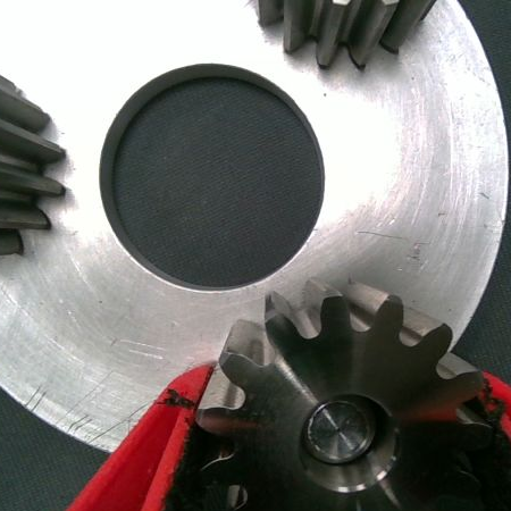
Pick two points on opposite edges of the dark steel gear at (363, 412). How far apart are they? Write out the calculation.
True span ≈ 4.6 cm
Endpoints: (198, 412), (470, 412)
Apparent span = 470 - 198 = 272 px
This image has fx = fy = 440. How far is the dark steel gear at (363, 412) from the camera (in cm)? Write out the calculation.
Distance = focal length × true span / apparent span = 440 × 4.6 / 272 = 7.4 cm
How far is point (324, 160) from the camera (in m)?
0.10
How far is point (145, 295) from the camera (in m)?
0.10
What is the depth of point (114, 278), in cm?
10.0
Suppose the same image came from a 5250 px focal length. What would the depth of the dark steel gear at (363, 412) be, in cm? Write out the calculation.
Distance = focal length × true span / apparent span = 5250 × 4.6 / 272 = 88.8 cm
